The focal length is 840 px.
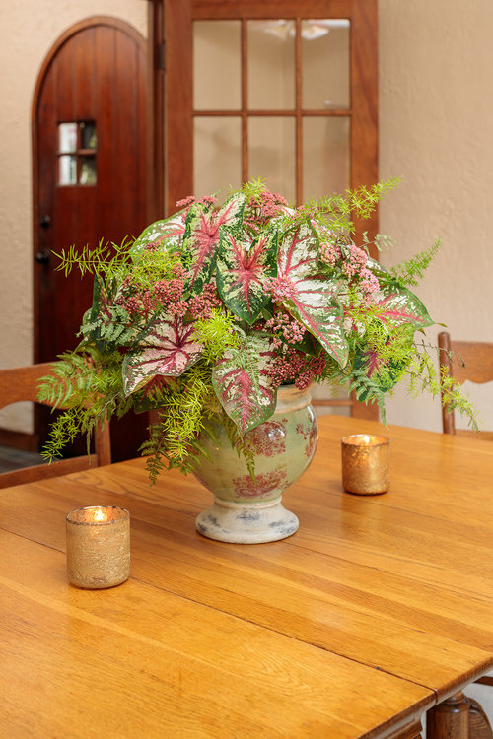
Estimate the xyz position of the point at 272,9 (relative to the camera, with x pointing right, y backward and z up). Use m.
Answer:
(0.09, -2.88, 1.24)

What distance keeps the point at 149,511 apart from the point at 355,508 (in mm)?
296

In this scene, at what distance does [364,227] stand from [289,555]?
211cm

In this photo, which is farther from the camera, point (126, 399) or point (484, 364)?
point (484, 364)

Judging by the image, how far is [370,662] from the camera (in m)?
0.75

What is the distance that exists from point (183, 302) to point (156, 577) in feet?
1.03

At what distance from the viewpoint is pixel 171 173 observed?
2908mm

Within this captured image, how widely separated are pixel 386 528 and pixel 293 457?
18 cm

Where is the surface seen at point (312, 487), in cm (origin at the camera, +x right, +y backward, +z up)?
(10, -131, -19)

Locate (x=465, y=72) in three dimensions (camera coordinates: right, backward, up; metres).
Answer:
(0.76, -2.91, 1.03)

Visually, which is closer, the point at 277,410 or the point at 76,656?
the point at 76,656

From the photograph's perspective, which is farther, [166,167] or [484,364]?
[166,167]

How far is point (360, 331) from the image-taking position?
98cm

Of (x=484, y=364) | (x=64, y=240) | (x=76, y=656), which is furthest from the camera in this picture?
(x=64, y=240)

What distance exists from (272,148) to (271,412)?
2.20 meters

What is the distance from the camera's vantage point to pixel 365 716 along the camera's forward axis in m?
0.66

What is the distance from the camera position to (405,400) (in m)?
3.16

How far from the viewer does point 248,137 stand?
2.95 meters

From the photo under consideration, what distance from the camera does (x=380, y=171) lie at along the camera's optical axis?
3.19 meters

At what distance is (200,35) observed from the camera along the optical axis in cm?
288

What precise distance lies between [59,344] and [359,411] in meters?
1.82

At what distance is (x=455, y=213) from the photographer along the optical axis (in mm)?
2986

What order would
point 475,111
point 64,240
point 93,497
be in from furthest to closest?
point 64,240 > point 475,111 > point 93,497
